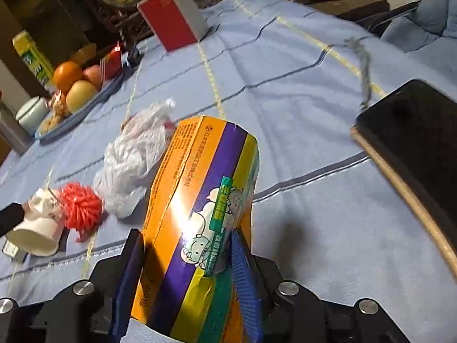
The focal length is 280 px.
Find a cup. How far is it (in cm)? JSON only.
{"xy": [36, 232], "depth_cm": 26.6}
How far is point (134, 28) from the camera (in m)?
0.670
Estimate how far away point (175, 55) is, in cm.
56.8
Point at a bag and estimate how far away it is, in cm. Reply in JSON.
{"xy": [128, 171], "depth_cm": 25.0}
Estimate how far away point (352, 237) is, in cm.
13.8
